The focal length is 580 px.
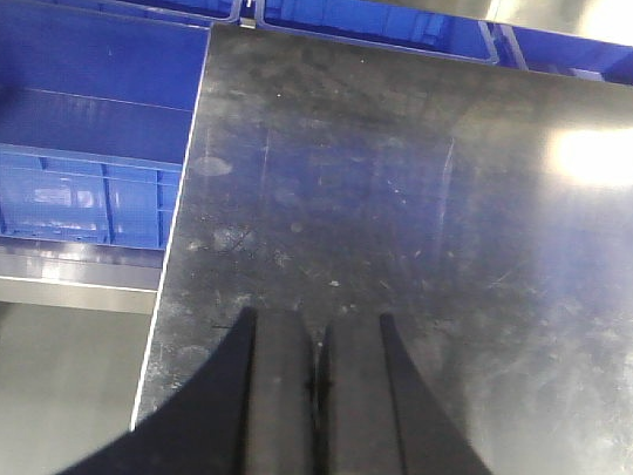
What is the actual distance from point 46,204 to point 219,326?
0.501 m

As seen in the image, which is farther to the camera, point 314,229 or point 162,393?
point 314,229

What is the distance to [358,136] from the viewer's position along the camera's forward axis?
393 millimetres

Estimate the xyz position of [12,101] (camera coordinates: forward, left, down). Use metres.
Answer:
(0.887, 0.473, -0.212)

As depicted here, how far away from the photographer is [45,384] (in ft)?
3.182

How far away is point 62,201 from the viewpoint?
26.37 inches

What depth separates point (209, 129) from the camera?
14.37 inches

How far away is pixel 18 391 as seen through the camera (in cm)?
95.6

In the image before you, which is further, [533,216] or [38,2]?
[38,2]

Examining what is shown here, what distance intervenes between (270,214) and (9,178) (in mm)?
446

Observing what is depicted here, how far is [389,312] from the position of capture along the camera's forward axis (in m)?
0.304

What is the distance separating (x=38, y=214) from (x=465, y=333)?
56.8 cm

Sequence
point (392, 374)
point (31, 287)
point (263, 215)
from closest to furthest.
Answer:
1. point (392, 374)
2. point (263, 215)
3. point (31, 287)

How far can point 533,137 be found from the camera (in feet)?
1.407

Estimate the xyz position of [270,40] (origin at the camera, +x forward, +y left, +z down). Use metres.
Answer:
(0.441, 0.036, -0.152)

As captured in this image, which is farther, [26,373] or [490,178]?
[26,373]

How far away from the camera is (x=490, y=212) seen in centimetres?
37.0

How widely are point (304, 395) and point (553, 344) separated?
250 millimetres

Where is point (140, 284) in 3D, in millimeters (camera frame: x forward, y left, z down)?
(702, 215, 57)

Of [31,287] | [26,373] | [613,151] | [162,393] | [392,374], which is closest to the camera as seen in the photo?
[392,374]

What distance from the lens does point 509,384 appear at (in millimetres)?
284

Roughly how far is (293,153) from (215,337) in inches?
5.93

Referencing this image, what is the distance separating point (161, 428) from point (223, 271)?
0.694 feet
